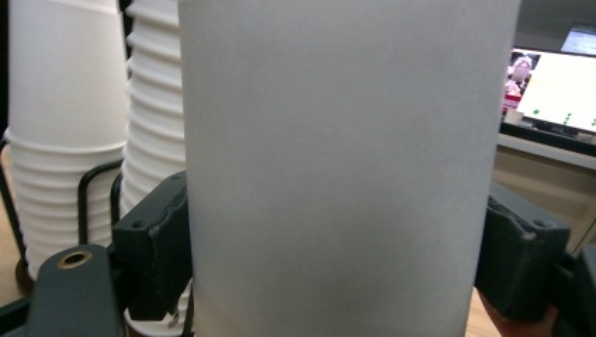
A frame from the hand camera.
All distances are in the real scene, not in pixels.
The direct distance between the spot at pixel x=589, y=167 and the spot at pixel x=51, y=138 works out to 1792 millimeters.
In camera coordinates, the spot at pixel x=429, y=316 has a depth of 61 millimeters.
Seen from the camera, the spot at pixel x=153, y=38 lies at a depth of 161 millimeters.
In this image, the depth of the spot at pixel x=210, y=14 is roughly 51 millimeters.
